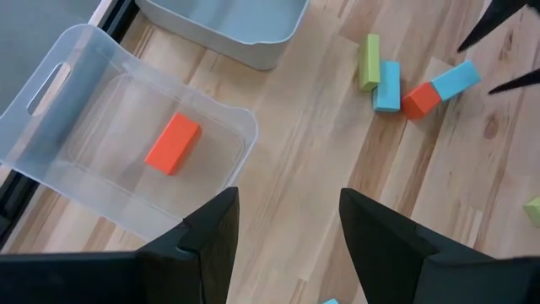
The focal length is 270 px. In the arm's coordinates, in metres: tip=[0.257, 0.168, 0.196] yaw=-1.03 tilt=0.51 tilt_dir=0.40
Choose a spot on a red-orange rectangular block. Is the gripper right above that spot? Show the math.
Red-orange rectangular block: pixel (177, 140)
Where the gripper would land: (267, 199)
Gap right in the image ~ -0.095 m
Gap up in the image ~ 0.061 m
Image right, in the arm's axes = (cos(yaw), sin(yaw)) = (cos(-1.03), sin(-1.03)) = (0.515, -0.857)
Image up, in the arm's axes = (-sin(yaw), cos(yaw)) = (0.857, 0.515)
Move = gap right * image right + gap up * image up = -0.095 * (0.515, -0.857) + 0.061 * (0.857, 0.515) = (0.003, 0.113) m
Target = tip + move = (0.257, 0.168) + (0.003, 0.113) = (0.260, 0.281) m
Distance to move = sqrt(0.003**2 + 0.113**2) = 0.113 m
Lined up (within 0.02 m)? 0.113 >= 0.02, so no
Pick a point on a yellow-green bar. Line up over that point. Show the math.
Yellow-green bar: pixel (369, 57)
Where the gripper would land: (267, 199)
Gap right in the image ~ 0.121 m
Gap up in the image ~ 0.165 m
Image right, in the arm's axes = (cos(yaw), sin(yaw)) = (cos(-1.03), sin(-1.03)) = (0.515, -0.857)
Image up, in the arm's axes = (-sin(yaw), cos(yaw)) = (0.857, 0.515)
Move = gap right * image right + gap up * image up = 0.121 * (0.515, -0.857) + 0.165 * (0.857, 0.515) = (0.204, -0.019) m
Target = tip + move = (0.257, 0.168) + (0.204, -0.019) = (0.461, 0.149) m
Distance to move = sqrt(0.204**2 + (-0.019)**2) = 0.205 m
Already lined up (within 0.02 m)? 0.205 >= 0.02, so no
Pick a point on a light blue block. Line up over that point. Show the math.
Light blue block: pixel (460, 78)
Where the gripper would land: (267, 199)
Gap right in the image ~ 0.239 m
Gap up in the image ~ 0.145 m
Image right, in the arm's axes = (cos(yaw), sin(yaw)) = (cos(-1.03), sin(-1.03)) = (0.515, -0.857)
Image up, in the arm's axes = (-sin(yaw), cos(yaw)) = (0.857, 0.515)
Move = gap right * image right + gap up * image up = 0.239 * (0.515, -0.857) + 0.145 * (0.857, 0.515) = (0.247, -0.130) m
Target = tip + move = (0.257, 0.168) + (0.247, -0.130) = (0.504, 0.038) m
Distance to move = sqrt(0.247**2 + (-0.130)**2) = 0.279 m
Already lined up (within 0.02 m)? 0.279 >= 0.02, so no
